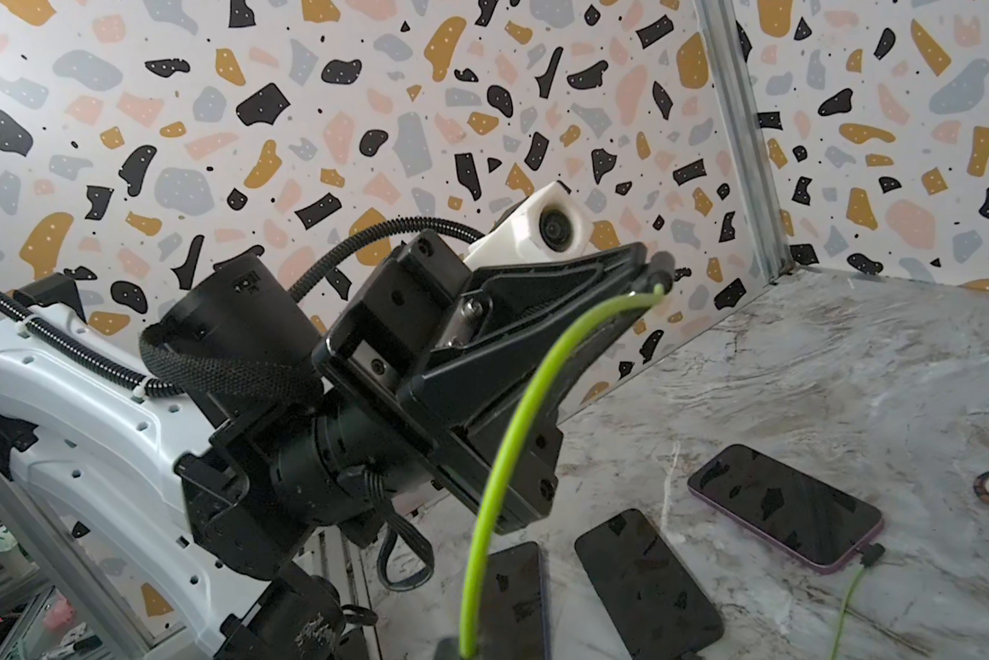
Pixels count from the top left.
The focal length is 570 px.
Length of the purple-edged smartphone at column 808, row 519? No need to be exact.
about 14 cm
So how far away from us is the purple-edged smartphone at column 808, row 519 in this picture? No need to be exact.
about 46 cm
How wide should I open the fingers to get around the black smartphone at column 666, row 618? No need to be exact.
about 7 cm
